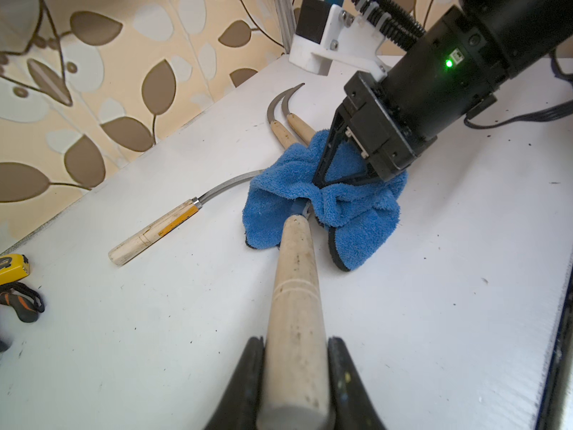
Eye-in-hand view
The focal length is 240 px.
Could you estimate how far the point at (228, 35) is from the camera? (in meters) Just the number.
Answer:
0.645
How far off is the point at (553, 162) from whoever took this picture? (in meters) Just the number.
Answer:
0.253
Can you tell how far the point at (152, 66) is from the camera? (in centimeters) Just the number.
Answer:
55.0
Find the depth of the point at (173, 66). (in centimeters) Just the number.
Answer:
57.8
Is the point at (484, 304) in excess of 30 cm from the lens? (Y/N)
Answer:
N
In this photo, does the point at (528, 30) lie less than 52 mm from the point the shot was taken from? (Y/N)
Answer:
N
